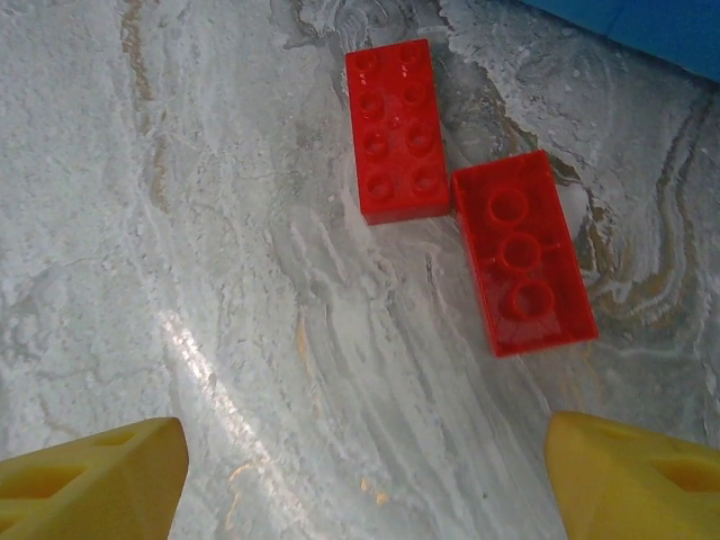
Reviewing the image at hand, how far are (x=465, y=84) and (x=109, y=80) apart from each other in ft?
0.535

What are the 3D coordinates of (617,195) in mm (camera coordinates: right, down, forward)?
(95, -28, 162)

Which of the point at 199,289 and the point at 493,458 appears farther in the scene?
the point at 199,289

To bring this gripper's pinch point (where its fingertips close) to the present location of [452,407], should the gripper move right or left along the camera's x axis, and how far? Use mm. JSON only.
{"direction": "right", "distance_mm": 32}

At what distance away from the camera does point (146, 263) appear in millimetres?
188

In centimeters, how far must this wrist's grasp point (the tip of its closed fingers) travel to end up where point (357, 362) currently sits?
7.5

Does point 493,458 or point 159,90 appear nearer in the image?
point 493,458

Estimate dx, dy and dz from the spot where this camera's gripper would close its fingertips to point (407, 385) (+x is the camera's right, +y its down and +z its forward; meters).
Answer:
(0.016, 0.007, 0.071)

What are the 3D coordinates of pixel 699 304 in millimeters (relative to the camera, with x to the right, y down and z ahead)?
(118, 12, 152)

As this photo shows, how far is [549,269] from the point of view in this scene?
143 millimetres

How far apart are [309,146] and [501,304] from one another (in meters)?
0.100

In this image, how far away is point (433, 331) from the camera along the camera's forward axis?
165 mm

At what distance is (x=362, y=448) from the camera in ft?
0.537

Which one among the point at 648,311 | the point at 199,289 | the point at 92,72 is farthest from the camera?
the point at 92,72

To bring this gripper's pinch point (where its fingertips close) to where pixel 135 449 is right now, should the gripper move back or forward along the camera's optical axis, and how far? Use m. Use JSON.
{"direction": "back", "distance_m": 0.018}

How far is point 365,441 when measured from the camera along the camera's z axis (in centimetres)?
16.4

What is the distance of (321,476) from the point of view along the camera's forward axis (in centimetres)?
16.4

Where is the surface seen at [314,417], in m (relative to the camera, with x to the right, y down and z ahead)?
(-0.018, 0.056, 0.168)

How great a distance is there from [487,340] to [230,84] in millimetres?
154

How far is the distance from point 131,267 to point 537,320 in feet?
0.539

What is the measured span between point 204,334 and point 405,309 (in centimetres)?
8.3

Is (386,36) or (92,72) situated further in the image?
(92,72)

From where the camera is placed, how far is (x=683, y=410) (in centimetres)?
14.9

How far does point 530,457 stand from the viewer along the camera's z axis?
0.505 ft

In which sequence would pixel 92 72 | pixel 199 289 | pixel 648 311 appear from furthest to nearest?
pixel 92 72 → pixel 199 289 → pixel 648 311

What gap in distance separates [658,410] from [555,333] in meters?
0.051

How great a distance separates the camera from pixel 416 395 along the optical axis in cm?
16.3
